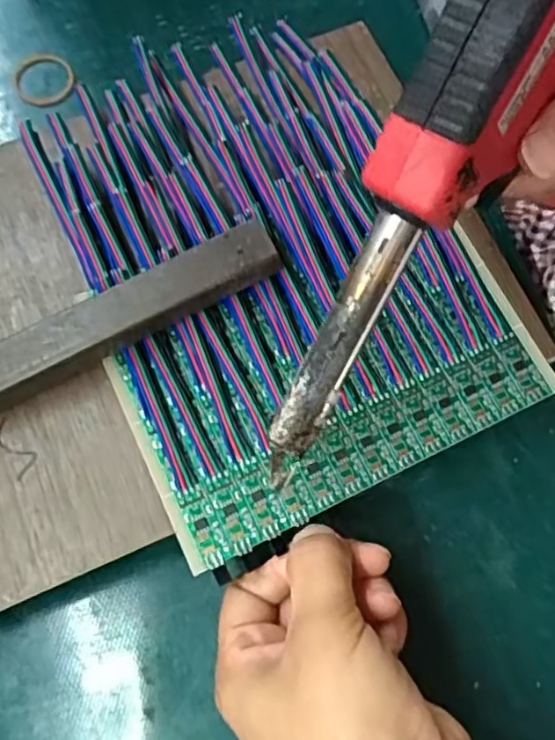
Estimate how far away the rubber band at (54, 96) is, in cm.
34.0
